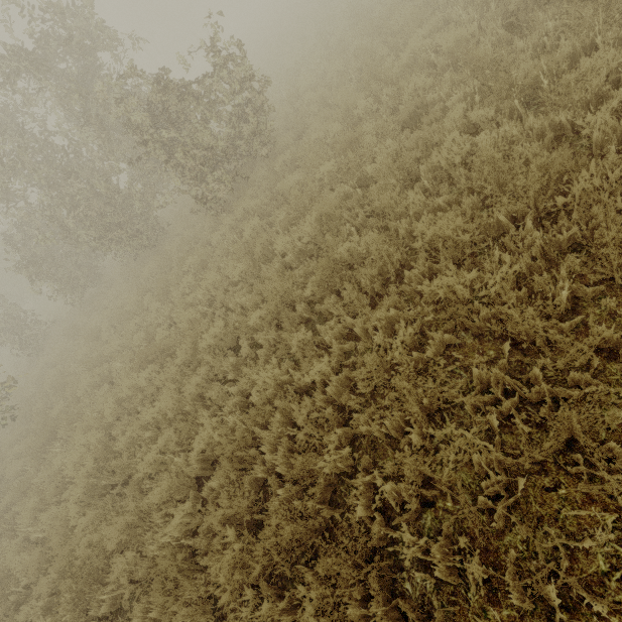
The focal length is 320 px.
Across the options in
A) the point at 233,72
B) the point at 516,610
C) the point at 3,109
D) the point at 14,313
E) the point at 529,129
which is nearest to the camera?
the point at 516,610

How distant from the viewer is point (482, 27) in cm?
635

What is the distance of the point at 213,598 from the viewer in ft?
12.6

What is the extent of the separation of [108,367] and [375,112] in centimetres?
980

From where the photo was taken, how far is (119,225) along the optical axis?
11.8m

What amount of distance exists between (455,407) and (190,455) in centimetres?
390

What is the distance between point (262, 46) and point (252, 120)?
61.8ft

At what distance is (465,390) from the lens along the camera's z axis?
339 centimetres

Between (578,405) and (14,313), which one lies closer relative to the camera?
(578,405)

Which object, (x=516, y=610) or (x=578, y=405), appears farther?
(x=578, y=405)

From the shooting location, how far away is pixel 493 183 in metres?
4.11

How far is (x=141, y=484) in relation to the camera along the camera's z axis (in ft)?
18.7

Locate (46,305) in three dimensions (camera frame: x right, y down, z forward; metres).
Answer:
(-19.47, -0.37, 23.60)

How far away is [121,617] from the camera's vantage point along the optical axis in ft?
15.3

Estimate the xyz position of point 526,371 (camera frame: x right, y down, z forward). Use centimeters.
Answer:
(209, 59, 314)

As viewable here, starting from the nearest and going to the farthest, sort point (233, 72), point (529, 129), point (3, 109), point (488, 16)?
1. point (529, 129)
2. point (488, 16)
3. point (233, 72)
4. point (3, 109)

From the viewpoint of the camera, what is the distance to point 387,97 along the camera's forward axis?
6.97m

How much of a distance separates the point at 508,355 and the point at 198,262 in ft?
25.3

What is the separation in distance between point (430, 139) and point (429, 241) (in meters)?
2.07

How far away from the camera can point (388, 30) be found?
881 cm

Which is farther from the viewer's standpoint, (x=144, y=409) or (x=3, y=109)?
(x=3, y=109)

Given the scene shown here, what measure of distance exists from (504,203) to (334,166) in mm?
3894

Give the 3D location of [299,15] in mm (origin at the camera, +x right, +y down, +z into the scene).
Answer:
(-674, -17607, 19261)
